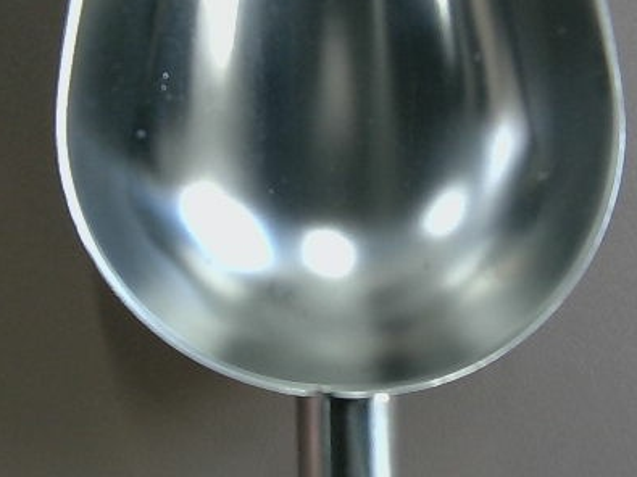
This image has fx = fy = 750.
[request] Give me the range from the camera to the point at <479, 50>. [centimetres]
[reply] It's about 15.9 cm away.
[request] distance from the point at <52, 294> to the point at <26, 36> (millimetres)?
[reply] Around 58 mm.
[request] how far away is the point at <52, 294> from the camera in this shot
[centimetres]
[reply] 17.0 cm, roughly.
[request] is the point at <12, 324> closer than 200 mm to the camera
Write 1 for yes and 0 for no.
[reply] 1
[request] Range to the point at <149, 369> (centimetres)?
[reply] Roughly 17.2 cm from the viewpoint.
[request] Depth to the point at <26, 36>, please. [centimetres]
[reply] 16.5 cm from the camera.
